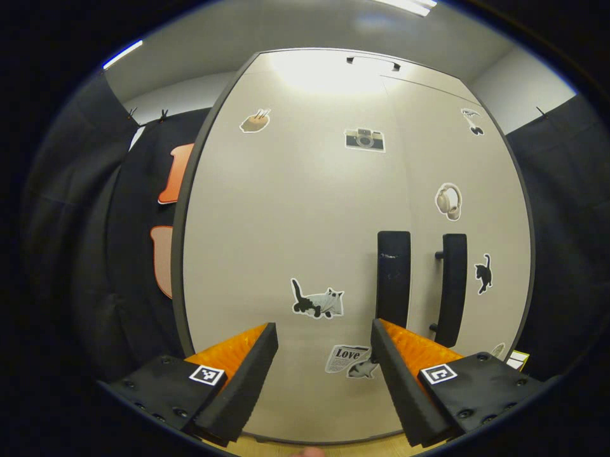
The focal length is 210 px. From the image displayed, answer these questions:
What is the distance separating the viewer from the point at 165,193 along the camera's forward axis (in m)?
0.667

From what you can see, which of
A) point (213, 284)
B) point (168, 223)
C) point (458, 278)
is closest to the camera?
point (458, 278)

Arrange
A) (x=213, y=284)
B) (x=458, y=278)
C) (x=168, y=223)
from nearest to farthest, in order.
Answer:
(x=458, y=278), (x=213, y=284), (x=168, y=223)

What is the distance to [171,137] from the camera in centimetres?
73.3

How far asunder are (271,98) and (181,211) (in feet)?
0.710

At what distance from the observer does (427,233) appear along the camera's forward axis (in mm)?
189

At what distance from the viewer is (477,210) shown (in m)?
0.190

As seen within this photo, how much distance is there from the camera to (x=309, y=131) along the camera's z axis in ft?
0.727

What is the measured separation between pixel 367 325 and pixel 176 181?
2.742ft

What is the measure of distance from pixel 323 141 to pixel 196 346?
315mm

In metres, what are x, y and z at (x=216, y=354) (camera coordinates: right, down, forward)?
(-0.054, 0.082, 0.089)

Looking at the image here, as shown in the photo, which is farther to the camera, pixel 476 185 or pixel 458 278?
pixel 476 185

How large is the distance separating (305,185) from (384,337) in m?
0.173

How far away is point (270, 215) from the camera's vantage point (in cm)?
20.1

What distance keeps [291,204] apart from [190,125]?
3.102 ft

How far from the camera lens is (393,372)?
0.243 ft

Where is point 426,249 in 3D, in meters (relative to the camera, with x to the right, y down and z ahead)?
(0.128, 0.025, 0.186)

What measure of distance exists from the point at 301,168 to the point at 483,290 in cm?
28.1

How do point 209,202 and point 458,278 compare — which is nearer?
point 458,278

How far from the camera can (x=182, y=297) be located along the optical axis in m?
0.189

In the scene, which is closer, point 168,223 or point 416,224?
point 416,224

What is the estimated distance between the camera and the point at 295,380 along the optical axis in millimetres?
167

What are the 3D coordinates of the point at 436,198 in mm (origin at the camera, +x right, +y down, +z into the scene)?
(149, -41, 196)
